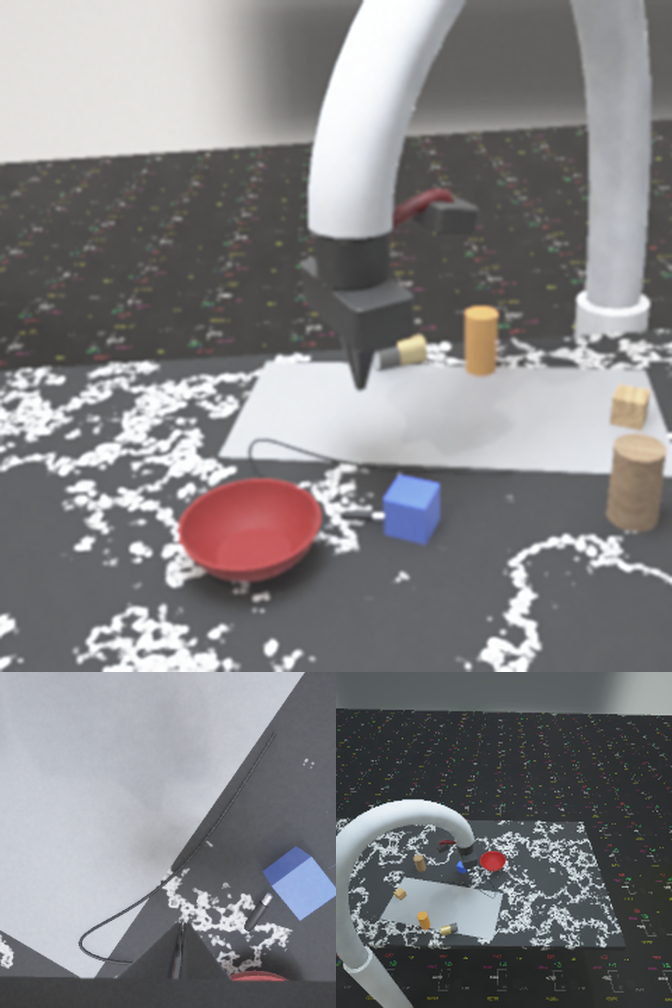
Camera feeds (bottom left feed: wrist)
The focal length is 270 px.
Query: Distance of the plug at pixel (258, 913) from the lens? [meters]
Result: Approximately 0.235 meters
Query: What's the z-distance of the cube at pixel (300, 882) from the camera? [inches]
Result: Approximately 7.7 inches
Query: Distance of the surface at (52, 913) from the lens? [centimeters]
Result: Approximately 27.6 centimeters
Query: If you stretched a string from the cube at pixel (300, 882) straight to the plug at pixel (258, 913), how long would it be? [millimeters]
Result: Approximately 55 millimeters
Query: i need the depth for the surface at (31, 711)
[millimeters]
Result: Approximately 241 millimeters
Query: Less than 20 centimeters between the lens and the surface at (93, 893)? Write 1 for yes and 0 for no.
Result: 0
